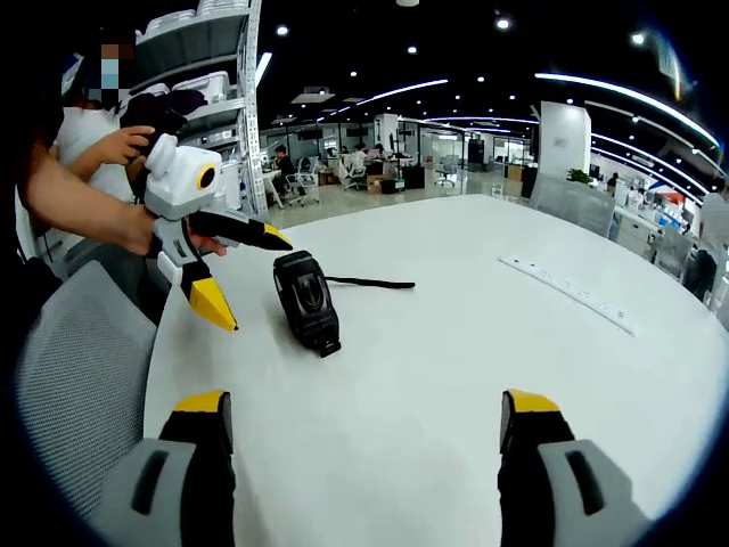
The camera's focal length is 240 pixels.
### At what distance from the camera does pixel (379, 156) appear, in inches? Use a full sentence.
Seen from the camera, pixel (379, 156) lies at a depth of 205 inches.

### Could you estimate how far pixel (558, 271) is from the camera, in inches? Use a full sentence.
In camera coordinates, pixel (558, 271) has a depth of 14 inches.

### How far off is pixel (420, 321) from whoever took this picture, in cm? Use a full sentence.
In camera coordinates, pixel (420, 321) has a depth of 27 centimetres.

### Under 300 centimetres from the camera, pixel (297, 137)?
nope

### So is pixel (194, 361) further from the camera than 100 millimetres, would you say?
yep

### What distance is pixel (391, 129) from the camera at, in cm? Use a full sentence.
In this image, the depth of pixel (391, 129) is roughly 536 centimetres.

